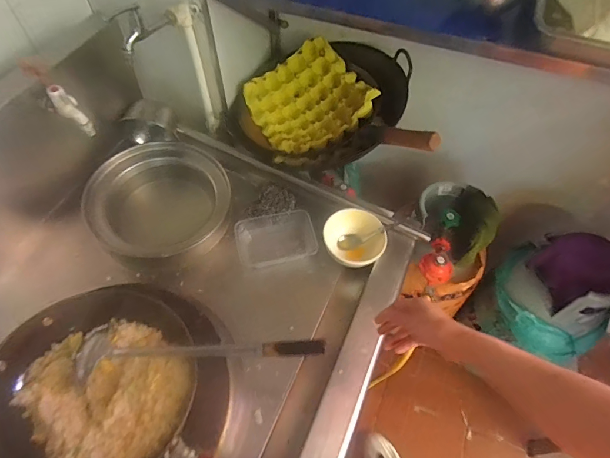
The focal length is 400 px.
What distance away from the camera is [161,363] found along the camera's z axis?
0.666 meters

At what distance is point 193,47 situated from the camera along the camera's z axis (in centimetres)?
86.8

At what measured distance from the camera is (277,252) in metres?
0.891

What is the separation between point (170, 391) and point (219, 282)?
0.877ft

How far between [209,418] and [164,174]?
54.9 cm

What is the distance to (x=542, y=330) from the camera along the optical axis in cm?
100.3

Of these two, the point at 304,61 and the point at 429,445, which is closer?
the point at 304,61

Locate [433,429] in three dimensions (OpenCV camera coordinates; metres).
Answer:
(0.438, 0.683, 1.350)

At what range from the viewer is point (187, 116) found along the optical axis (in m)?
1.231

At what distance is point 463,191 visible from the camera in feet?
3.500

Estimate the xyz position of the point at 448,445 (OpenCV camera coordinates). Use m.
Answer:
(0.484, 0.730, 1.334)

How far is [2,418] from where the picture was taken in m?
0.589

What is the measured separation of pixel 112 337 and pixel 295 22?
0.905 m

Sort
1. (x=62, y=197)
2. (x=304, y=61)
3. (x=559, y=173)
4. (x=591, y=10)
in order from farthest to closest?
(x=559, y=173) → (x=304, y=61) → (x=62, y=197) → (x=591, y=10)

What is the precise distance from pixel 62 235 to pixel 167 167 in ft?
0.879

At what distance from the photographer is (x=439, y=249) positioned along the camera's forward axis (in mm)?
1019

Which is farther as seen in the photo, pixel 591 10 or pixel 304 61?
pixel 304 61

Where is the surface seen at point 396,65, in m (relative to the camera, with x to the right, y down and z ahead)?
(0.216, -0.385, 0.933)

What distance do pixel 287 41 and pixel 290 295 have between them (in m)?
0.713

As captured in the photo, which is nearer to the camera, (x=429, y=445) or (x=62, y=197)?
(x=62, y=197)

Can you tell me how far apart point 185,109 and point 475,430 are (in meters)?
1.406

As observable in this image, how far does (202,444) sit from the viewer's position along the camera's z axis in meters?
0.635

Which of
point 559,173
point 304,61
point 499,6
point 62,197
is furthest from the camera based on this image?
point 559,173
